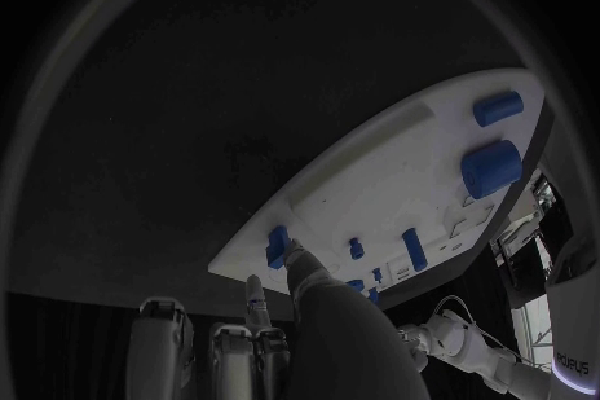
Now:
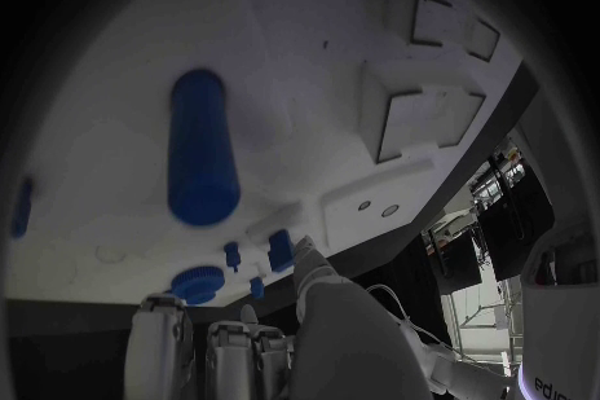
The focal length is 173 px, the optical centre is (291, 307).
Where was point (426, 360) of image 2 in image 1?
[489, 361]
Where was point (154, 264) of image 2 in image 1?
[340, 274]
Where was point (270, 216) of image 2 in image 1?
[400, 254]
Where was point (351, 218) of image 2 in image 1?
[435, 252]
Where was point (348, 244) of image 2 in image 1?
[431, 265]
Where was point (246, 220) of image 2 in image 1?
[390, 256]
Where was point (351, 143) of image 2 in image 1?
[439, 226]
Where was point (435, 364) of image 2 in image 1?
[497, 365]
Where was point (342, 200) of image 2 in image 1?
[432, 246]
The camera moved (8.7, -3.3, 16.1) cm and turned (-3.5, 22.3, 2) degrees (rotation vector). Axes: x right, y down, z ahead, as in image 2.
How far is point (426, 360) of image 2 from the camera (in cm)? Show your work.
In image 1: (489, 361)
Lens distortion: too large to triangulate
Depth ≈ 38.0 cm
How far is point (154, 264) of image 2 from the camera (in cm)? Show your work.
In image 1: (340, 274)
Lens distortion: too large to triangulate
Depth ≈ 12.0 cm
